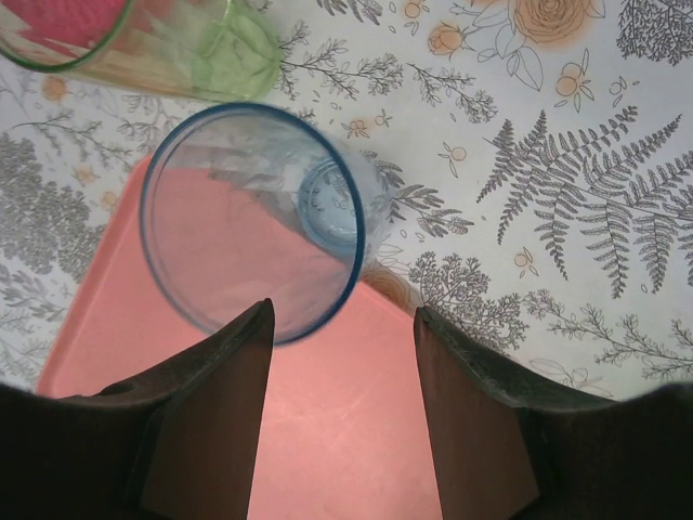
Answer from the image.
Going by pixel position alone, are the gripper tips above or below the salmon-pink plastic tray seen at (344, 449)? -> Above
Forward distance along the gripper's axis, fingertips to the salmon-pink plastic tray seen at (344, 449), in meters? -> About 0.009m
